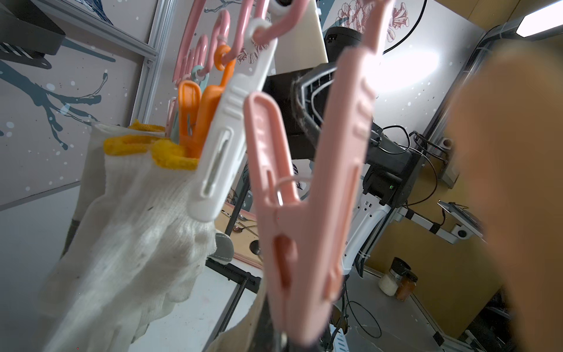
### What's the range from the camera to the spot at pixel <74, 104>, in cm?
The spot at pixel <74, 104> sits about 55.4 centimetres away.

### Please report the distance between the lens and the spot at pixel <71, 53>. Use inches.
About 19.5 inches.

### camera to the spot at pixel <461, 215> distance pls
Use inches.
Maybe 21.9 inches.

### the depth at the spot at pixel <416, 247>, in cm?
Close to 88.8 centimetres.

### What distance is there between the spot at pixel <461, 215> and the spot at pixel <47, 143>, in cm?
Straight line: 114.3 centimetres.

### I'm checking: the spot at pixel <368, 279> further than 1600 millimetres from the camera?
no

